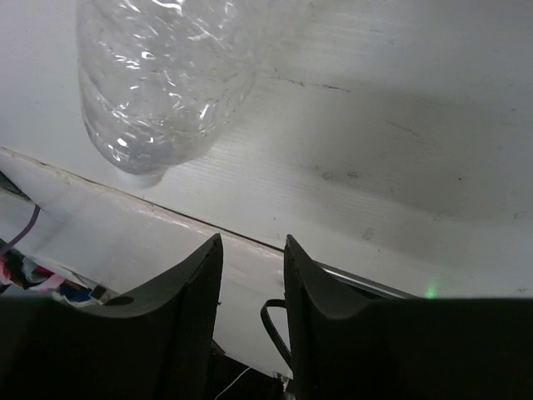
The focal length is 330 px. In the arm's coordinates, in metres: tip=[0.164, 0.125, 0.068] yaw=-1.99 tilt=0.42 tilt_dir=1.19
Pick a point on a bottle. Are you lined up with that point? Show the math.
Bottle: pixel (169, 66)
Spot straight below the gripper: (300, 157)
Error right in the picture ≈ -0.076 m
Error up in the picture ≈ 0.037 m
Picture right, in the arm's axes = (cos(yaw), sin(yaw)) = (cos(-1.99), sin(-1.99)) = (-0.407, -0.913)
Picture up, in the arm's axes = (-sin(yaw), cos(yaw)) = (0.913, -0.407)
Move = error right × picture right + error up × picture up = -0.076 × (-0.407, -0.913) + 0.037 × (0.913, -0.407) = (0.065, 0.054) m
New position = tip + move = (0.164, 0.125) + (0.065, 0.054) = (0.229, 0.179) m
Distance to move = √(0.065² + 0.054²) = 0.085 m
Lined up (within 0.02 m)? 0.085 ≥ 0.02, so no
